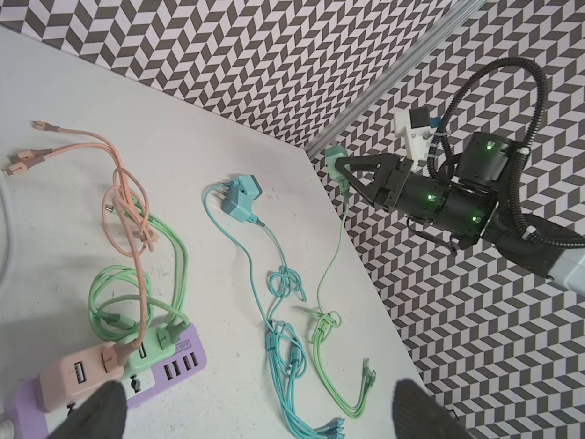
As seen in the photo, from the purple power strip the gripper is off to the right.
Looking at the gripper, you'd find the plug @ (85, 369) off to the left in this shot.
